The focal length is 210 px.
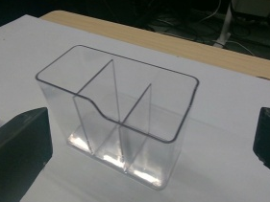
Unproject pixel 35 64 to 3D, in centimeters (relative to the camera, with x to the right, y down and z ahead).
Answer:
(-17.8, -6.5, 36.8)

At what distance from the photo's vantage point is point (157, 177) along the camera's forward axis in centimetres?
19.0

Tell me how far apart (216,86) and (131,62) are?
0.174 meters

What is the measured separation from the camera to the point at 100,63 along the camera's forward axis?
21.2 centimetres

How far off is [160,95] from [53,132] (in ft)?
0.486

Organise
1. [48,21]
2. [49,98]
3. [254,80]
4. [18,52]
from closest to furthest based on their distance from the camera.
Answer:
[49,98], [254,80], [18,52], [48,21]

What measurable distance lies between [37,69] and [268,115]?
14.13 inches

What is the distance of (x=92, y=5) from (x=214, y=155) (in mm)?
1463

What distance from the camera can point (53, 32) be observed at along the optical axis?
0.452m

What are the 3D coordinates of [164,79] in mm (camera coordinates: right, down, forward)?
(26, -20, 186)

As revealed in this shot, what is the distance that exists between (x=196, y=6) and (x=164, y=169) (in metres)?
1.786

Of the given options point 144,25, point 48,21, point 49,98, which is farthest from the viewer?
point 144,25

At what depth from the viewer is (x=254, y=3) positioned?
1.329 m

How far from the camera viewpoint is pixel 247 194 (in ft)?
0.670

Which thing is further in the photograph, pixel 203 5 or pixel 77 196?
pixel 203 5

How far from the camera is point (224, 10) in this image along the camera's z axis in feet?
5.290

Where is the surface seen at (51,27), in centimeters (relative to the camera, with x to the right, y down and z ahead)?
(-18.8, -16.7, 46.7)

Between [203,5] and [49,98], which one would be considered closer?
[49,98]

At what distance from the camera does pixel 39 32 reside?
1.488 feet

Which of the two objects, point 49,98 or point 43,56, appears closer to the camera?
point 49,98

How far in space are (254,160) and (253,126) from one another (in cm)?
4.9

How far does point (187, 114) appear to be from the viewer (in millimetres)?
166

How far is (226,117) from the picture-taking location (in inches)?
10.72
